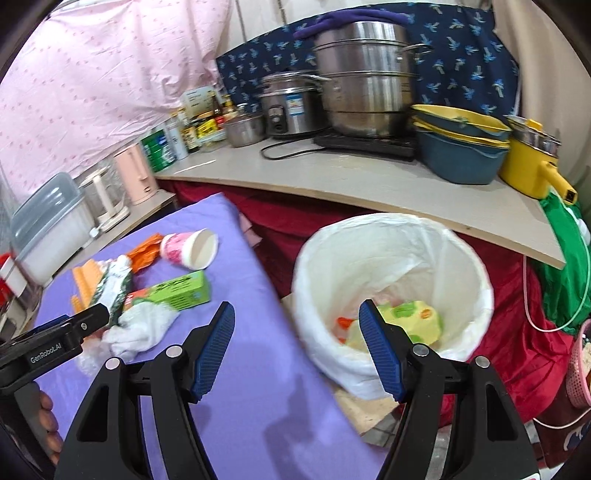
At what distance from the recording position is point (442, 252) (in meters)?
0.30

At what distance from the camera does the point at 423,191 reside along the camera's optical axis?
366 millimetres

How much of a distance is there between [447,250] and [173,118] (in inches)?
52.25

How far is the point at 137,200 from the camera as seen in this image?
2.543 ft

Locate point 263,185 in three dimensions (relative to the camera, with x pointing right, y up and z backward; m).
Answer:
(-0.075, 0.140, -0.494)

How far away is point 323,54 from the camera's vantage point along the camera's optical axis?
1.348 ft

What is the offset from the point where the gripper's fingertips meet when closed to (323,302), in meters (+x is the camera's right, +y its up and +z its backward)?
(0.038, -0.043, -0.200)

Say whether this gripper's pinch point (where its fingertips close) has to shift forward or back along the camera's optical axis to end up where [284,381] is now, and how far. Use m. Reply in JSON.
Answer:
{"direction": "forward", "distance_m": 0.076}

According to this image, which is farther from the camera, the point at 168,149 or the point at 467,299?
the point at 168,149

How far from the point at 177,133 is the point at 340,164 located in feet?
2.76

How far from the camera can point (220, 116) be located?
3.287 feet

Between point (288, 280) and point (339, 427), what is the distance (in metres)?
0.70

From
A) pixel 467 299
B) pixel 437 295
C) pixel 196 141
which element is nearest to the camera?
pixel 467 299

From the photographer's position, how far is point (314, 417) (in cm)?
17.2

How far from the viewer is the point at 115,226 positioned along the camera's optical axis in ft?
2.17

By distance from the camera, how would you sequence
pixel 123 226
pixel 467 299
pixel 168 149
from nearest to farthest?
1. pixel 467 299
2. pixel 123 226
3. pixel 168 149

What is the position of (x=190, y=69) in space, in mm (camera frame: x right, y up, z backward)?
(-580, 967, -855)

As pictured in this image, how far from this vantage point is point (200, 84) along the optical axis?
981 millimetres

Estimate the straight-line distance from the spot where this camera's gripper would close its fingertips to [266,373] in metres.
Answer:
0.13

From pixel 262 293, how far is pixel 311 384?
0.14 metres

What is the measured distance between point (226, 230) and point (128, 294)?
22.4cm

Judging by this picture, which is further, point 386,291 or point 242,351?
point 386,291

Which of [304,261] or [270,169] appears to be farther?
[270,169]

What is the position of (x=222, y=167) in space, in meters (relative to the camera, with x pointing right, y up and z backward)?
(-0.237, 0.255, -0.665)

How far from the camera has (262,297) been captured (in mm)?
300

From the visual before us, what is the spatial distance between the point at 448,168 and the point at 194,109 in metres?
1.23

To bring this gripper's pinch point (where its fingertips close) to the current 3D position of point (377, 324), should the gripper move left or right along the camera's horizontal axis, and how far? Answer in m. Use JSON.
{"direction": "right", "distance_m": 0.034}
